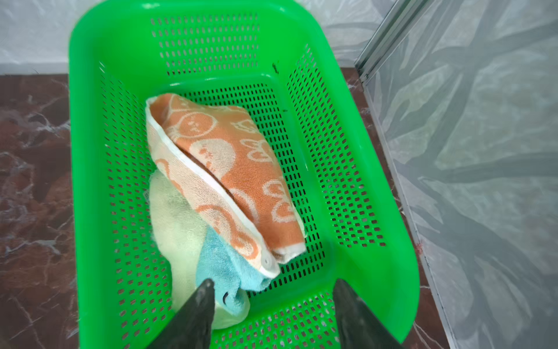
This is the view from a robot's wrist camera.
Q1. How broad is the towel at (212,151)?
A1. For the towel at (212,151), the width is 98 mm.

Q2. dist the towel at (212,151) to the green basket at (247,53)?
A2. The direct distance between the towel at (212,151) and the green basket at (247,53) works out to 181 mm.

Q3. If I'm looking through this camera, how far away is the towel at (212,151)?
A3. The picture puts the towel at (212,151) at a depth of 184 mm.

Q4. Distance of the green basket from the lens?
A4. Along the camera's viewing axis, the green basket is 289 mm out.

